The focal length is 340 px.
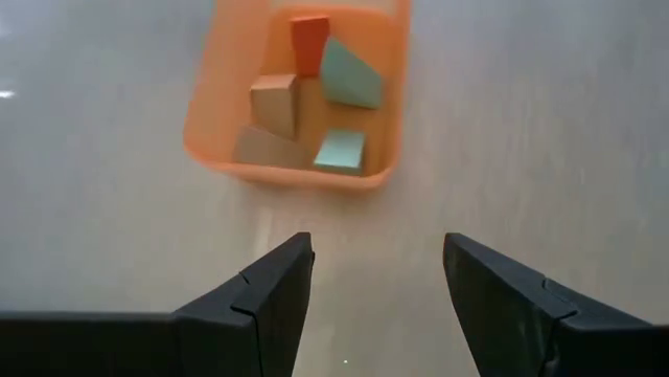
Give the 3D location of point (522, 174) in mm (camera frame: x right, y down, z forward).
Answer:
(139, -13, 253)

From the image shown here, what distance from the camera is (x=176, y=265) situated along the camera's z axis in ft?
0.82

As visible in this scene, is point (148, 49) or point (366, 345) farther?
point (148, 49)

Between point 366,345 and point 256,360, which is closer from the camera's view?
point 256,360

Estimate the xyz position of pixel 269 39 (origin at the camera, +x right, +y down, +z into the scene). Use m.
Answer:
(-0.059, -0.132, 0.292)

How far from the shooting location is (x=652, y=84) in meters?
0.27

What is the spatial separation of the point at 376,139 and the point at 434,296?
0.401 ft

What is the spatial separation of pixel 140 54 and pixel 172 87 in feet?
0.16

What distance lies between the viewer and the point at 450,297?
234mm

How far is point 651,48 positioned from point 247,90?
0.33 m

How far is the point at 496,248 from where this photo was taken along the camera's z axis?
0.24 metres

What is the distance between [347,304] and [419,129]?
0.14m

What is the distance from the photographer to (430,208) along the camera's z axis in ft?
0.82

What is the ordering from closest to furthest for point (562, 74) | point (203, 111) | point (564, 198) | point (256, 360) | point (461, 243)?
point (256, 360) < point (461, 243) < point (203, 111) < point (564, 198) < point (562, 74)

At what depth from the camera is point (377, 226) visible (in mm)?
249

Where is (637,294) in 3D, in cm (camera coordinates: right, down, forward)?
(20.4, 7.0, 22.9)

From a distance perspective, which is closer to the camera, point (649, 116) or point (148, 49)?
point (649, 116)

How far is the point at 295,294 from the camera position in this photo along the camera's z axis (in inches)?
3.39

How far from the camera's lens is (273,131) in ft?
0.85

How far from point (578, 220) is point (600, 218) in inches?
0.62

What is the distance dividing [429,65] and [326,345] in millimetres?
230

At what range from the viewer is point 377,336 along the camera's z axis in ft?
0.76

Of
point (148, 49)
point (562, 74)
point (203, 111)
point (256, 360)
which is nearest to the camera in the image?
point (256, 360)
